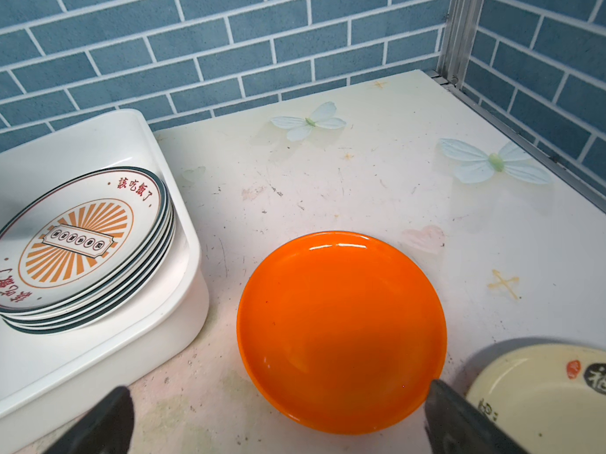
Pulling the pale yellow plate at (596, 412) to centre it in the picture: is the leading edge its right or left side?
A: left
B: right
A: left

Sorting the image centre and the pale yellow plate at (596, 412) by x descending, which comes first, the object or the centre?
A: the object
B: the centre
A: the object

